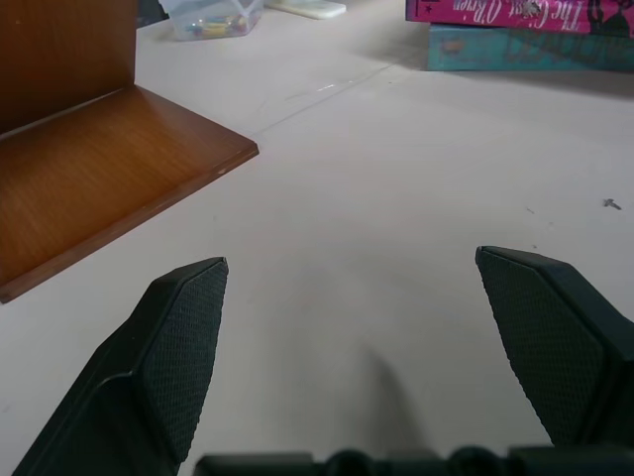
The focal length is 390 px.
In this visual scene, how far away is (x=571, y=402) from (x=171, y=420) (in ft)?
0.227

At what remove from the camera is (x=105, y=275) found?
208 mm

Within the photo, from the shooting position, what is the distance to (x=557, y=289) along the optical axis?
0.071 meters

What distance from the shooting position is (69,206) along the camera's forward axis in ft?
0.816

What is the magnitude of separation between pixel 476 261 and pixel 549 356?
37 mm

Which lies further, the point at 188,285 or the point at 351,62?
the point at 351,62

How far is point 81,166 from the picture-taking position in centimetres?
28.4

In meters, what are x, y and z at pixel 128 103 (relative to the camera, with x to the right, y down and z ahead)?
(-0.180, -0.131, 0.365)

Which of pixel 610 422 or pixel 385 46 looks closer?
pixel 610 422

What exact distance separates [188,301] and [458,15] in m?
0.341

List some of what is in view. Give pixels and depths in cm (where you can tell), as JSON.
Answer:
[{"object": "table", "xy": [395, 178]}, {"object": "pink book", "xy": [515, 11]}, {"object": "clear box", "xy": [203, 15]}, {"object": "teal book", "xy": [525, 48], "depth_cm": 32.2}, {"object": "bookshelf", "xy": [89, 169], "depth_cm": 28.1}]

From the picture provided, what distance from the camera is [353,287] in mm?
174

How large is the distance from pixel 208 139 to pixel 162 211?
8.1 cm

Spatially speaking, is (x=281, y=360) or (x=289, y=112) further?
(x=289, y=112)

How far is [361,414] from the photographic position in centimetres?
13.5

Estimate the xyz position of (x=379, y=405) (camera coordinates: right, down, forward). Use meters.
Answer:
(0.021, 0.057, 0.136)

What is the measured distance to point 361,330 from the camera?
0.157m

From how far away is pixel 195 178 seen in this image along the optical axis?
259mm
